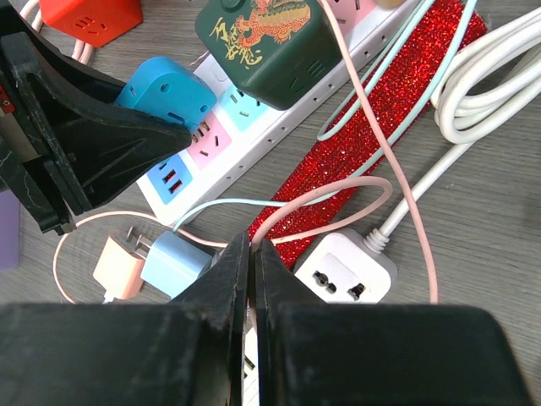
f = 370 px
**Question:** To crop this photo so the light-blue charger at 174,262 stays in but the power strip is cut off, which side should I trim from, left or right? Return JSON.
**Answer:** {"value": "right"}

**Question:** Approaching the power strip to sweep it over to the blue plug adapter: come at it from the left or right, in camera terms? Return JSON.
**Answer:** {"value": "right"}

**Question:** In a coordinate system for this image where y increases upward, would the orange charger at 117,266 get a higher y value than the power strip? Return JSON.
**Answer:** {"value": "no"}

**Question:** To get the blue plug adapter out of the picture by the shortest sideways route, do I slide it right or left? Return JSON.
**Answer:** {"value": "left"}

